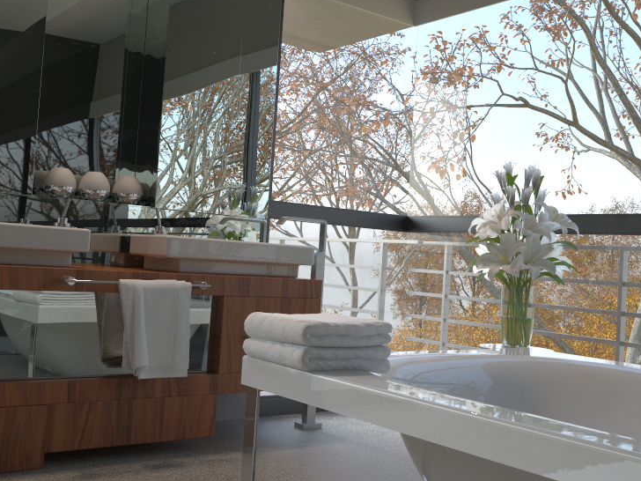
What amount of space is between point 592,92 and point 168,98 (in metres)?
3.55

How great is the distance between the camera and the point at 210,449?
3187 mm

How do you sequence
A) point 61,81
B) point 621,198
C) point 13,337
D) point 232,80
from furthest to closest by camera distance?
point 621,198 > point 232,80 > point 61,81 > point 13,337

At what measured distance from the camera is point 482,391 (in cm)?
260

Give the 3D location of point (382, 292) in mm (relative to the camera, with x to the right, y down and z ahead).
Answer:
(763, 643, 9652)

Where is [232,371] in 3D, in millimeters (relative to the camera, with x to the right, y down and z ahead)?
(-362, 539, 3230)

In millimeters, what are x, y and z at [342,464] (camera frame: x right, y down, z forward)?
(87, 880, 3093)

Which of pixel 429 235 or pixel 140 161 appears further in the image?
pixel 429 235

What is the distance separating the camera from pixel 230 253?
10.8 ft

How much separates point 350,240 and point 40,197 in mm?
6564

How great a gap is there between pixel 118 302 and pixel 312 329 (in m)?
1.21

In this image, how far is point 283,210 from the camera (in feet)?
13.0

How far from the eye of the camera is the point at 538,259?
320 cm

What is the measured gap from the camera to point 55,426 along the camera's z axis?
2.78m

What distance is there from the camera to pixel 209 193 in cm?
366

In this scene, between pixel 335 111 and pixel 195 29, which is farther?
pixel 335 111

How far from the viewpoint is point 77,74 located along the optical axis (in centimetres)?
349

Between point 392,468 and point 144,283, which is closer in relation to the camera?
point 144,283

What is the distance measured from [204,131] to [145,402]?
4.27 feet

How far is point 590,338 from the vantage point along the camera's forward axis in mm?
7158

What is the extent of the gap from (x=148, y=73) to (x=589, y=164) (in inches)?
136

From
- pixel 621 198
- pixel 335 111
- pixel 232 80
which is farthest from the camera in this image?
pixel 335 111

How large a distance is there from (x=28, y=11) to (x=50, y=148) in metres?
0.60
